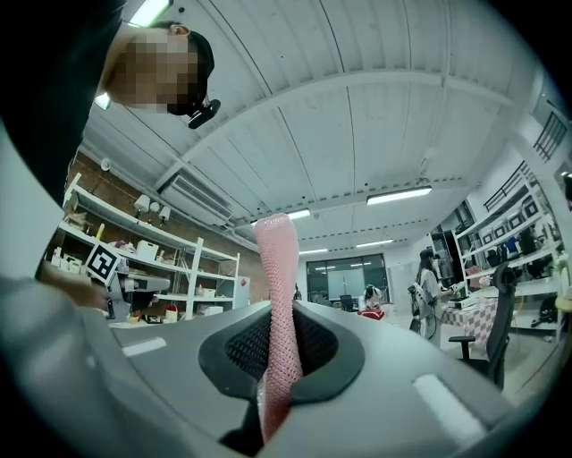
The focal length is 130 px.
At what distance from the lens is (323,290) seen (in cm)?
518.8

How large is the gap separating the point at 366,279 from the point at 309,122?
537.3 cm

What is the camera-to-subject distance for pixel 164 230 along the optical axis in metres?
2.001

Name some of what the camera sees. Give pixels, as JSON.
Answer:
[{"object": "cloth", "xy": [274, 304]}]

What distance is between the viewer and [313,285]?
5.443 metres

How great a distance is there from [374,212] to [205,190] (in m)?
3.625

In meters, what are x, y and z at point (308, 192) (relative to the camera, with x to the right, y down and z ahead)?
(0.399, -0.711, 2.386)

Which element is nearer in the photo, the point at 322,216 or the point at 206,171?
the point at 206,171

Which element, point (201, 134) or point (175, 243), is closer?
point (201, 134)

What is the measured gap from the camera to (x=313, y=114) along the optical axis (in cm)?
117.8

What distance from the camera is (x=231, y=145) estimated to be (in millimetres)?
1497

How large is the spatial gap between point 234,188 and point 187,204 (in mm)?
923

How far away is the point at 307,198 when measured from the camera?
251.3cm

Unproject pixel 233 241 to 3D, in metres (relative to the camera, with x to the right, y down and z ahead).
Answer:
(-1.504, 0.263, 3.671)

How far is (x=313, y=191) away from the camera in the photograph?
7.730ft

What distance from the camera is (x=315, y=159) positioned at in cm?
173.0

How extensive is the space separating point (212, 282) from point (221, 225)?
132.4 cm

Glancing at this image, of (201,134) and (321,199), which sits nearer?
(201,134)
